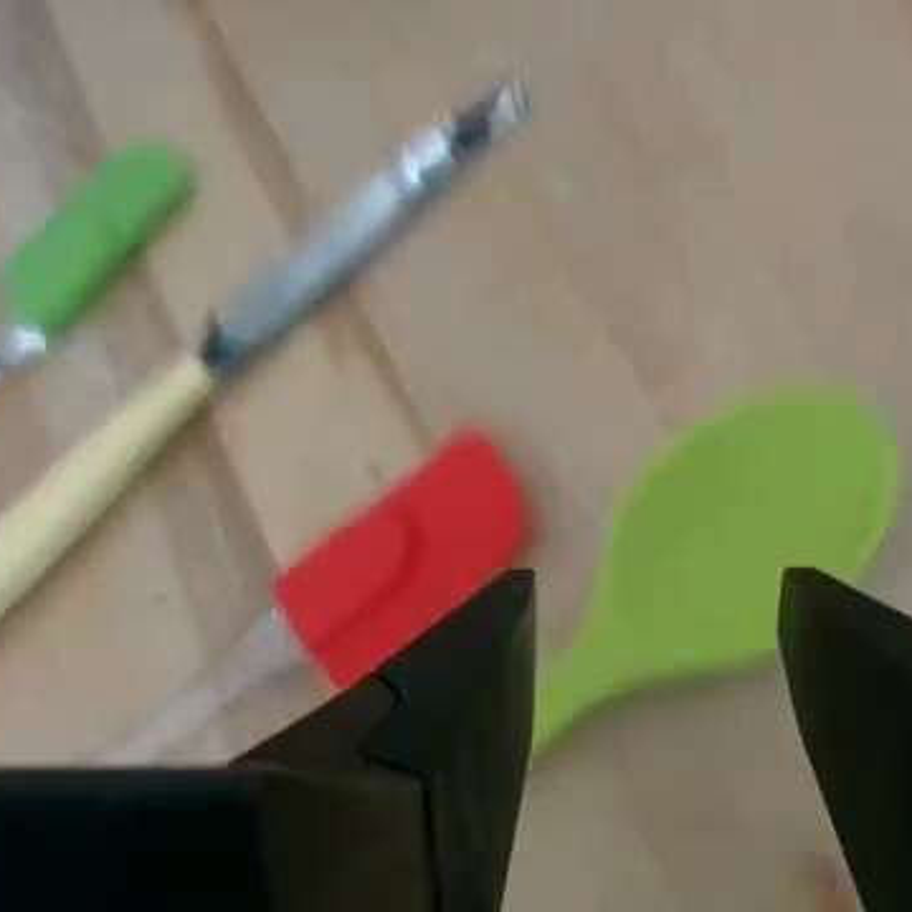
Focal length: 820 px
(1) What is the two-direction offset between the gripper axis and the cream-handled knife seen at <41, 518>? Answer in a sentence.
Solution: Move the gripper 0.144 m left and 0.030 m down.
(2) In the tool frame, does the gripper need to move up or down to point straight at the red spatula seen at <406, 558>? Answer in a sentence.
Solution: To aim directly at the red spatula seen at <406, 558>, the end effector must shift, in its own frame, down.
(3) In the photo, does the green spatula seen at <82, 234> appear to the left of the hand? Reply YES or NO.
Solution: YES.
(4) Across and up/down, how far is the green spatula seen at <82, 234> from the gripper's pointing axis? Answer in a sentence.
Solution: The sideways and vertical offset from the gripper's axis to the green spatula seen at <82, 234> is 0.154 m left and 0.034 m up.
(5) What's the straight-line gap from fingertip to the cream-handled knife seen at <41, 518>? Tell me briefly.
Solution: 0.171 m.
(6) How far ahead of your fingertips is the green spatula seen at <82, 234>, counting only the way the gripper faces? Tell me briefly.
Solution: 0.144 m forward.
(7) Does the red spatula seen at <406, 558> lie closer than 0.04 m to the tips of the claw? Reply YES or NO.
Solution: NO.
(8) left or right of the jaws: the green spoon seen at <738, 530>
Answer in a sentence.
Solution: It's right for the green spoon seen at <738, 530>.
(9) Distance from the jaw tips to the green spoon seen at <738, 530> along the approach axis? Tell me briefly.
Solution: Approximately 0.040 m.
